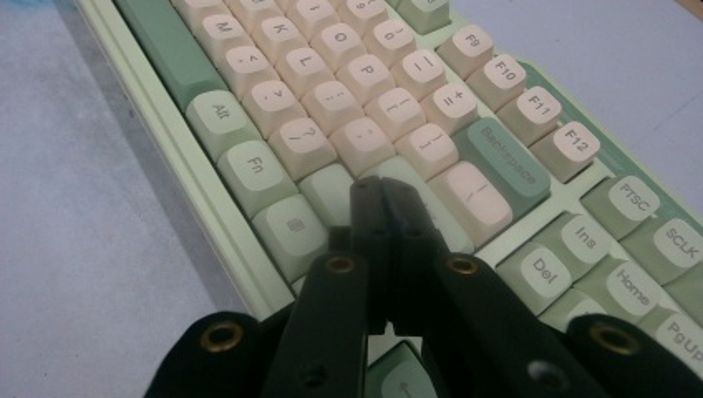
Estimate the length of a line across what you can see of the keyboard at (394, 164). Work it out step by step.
Actual size ≈ 19.3 cm
Endpoints: (150, 132), (677, 201)
Apparent size = √((677 - 150)² + (201 - 132)²) = 531 px
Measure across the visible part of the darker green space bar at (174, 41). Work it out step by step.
Actual size ≈ 1.7 cm
Endpoints: (149, 58), (190, 32)
Apparent size = √((190 - 149)² + (58 - 32)²) = 49 px
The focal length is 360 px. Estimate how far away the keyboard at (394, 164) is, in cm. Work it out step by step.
Distance = focal length × actual size / apparent size = 360 × 19.3 / 531 = 13.1 cm
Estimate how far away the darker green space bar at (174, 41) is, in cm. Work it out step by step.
Distance = focal length × actual size / apparent size = 360 × 1.7 / 49 = 12.5 cm
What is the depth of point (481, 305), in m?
0.061
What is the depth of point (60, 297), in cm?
10.9
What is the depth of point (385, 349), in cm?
8.7
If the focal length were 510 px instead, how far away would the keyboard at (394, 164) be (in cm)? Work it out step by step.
Distance = focal length × actual size / apparent size = 510 × 19.3 / 531 = 18.5 cm
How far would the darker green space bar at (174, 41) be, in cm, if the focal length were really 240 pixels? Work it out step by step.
Distance = focal length × actual size / apparent size = 240 × 1.7 / 49 = 8.3 cm
